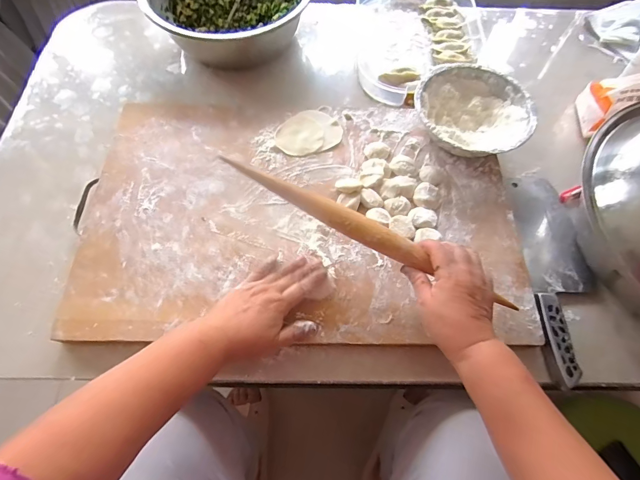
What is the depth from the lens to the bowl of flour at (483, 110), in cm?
52.1
